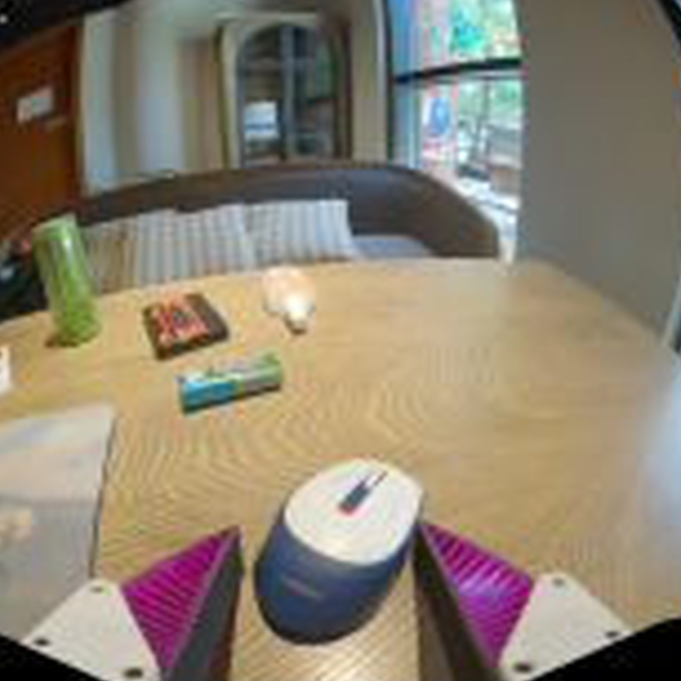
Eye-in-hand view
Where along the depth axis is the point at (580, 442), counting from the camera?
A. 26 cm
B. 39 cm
A. 26 cm
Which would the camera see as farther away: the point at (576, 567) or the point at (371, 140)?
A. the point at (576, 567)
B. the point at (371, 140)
B. the point at (371, 140)
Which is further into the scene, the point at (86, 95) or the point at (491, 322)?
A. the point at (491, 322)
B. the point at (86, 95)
B. the point at (86, 95)
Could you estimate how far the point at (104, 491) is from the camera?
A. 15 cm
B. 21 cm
B. 21 cm
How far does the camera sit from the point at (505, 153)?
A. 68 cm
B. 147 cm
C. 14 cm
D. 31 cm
B. 147 cm
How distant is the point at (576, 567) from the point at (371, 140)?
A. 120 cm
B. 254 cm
B. 254 cm
